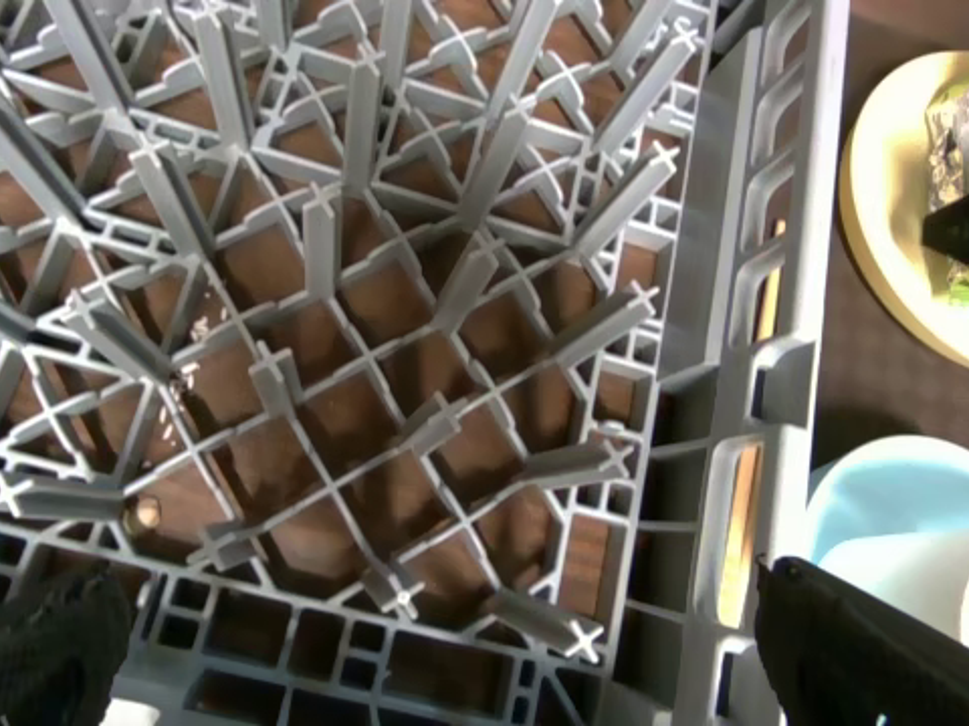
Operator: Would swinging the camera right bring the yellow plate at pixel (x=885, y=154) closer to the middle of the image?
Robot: yes
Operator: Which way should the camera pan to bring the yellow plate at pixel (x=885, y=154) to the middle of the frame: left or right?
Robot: right
